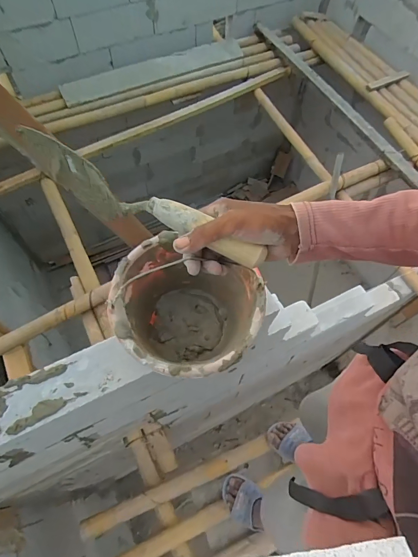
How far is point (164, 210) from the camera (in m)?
0.363
